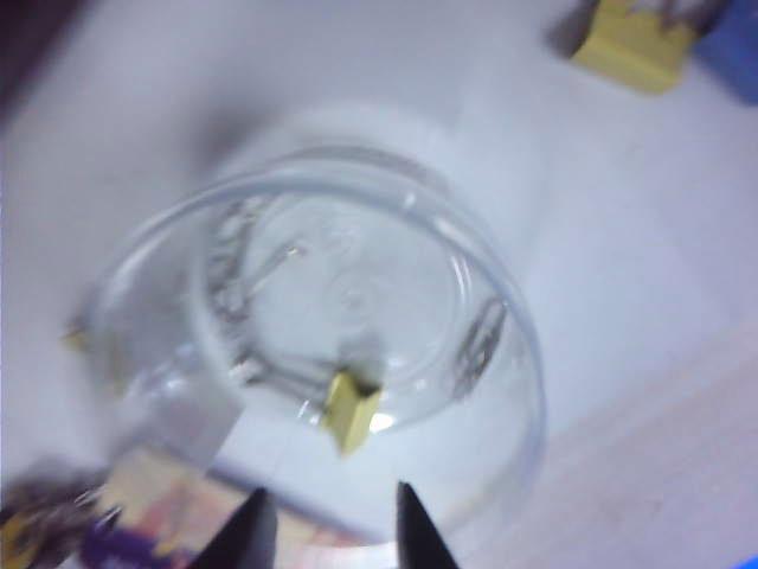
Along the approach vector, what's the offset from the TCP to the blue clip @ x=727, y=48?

Still 75mm.

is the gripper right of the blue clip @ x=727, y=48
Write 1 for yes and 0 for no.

0

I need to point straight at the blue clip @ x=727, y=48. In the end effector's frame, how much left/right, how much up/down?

It's 89mm to the right and 67mm up.

